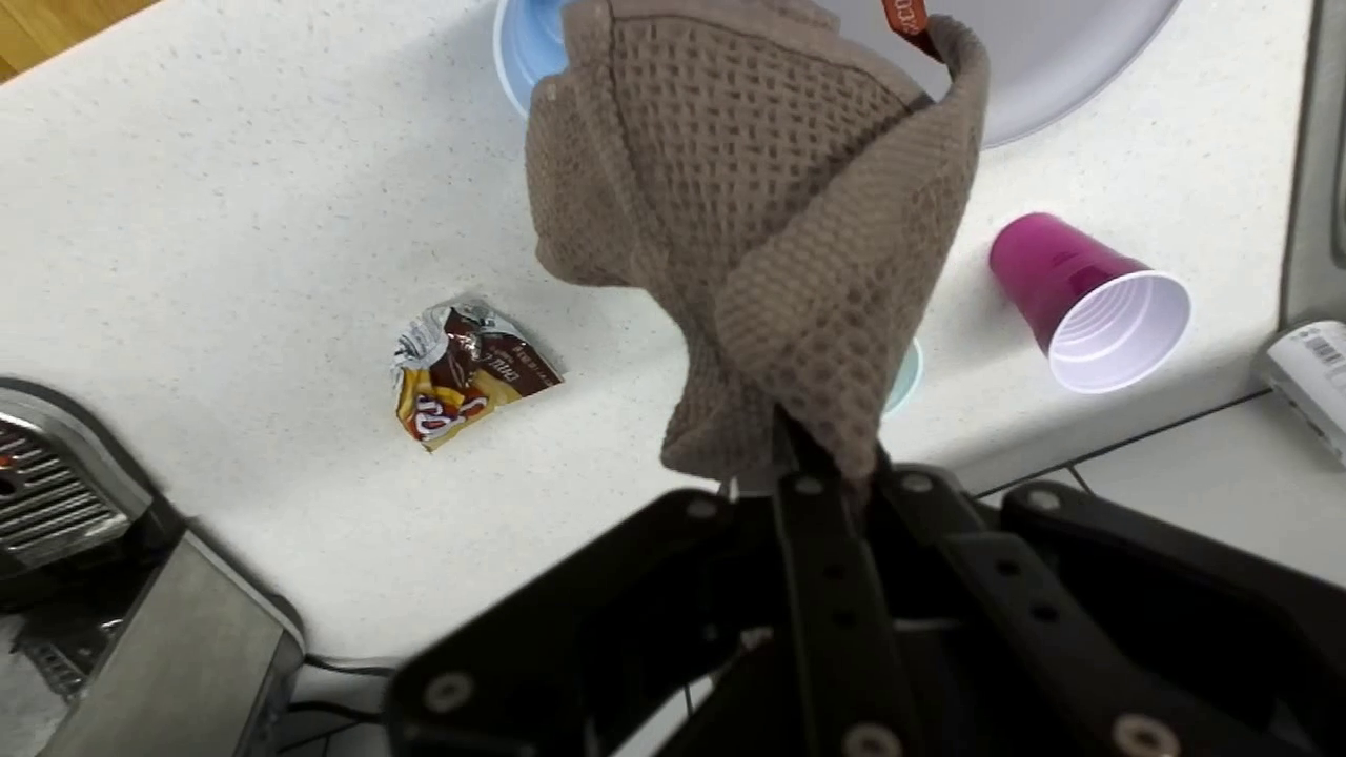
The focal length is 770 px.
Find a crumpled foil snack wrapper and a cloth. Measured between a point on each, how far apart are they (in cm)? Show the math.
Crumpled foil snack wrapper: pixel (469, 367), depth: about 51.0 cm
Cloth: pixel (757, 190), depth: about 15.1 cm
Difference across the image: about 15.9 cm
Depth difference = 51.0 - 15.1 = 35.9 cm
Total distance = sqrt(difference across the image^2 + depth difference^2) = sqrt(15.9^2 + 35.9^2) = 39.3 cm
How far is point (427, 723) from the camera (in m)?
0.079
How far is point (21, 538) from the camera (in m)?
0.552
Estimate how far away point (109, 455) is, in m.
0.541
